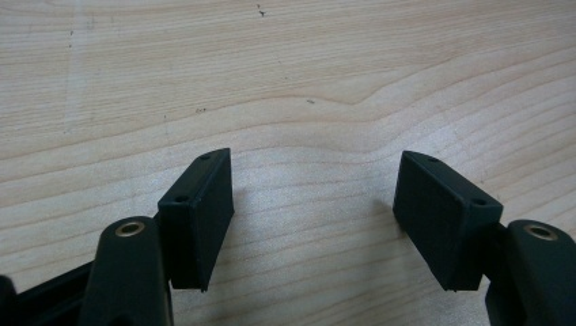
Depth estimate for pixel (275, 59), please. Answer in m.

Its depth is about 0.144 m.

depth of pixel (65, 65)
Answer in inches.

The camera is 5.6 in from pixel (65, 65).

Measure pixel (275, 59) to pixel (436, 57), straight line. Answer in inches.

It comes to 3.1 in.

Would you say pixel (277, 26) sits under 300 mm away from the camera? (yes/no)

yes

